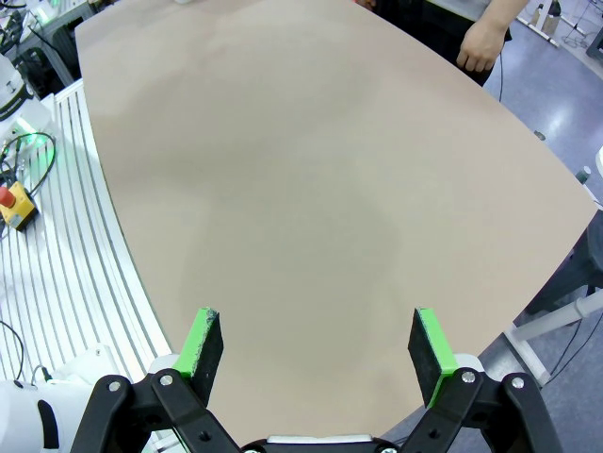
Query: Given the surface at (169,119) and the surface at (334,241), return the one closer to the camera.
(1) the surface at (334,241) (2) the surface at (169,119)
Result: (1)
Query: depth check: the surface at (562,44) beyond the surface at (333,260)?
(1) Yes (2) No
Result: (1)
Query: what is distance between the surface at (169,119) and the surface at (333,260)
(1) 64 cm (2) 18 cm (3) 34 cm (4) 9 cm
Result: (3)
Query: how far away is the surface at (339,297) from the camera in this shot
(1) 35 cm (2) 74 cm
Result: (1)
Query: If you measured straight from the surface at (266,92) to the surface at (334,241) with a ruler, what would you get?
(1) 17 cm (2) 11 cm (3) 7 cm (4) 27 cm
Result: (4)
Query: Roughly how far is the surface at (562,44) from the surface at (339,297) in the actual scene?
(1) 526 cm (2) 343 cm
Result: (2)
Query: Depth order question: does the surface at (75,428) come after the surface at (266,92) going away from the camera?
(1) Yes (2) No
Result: (2)
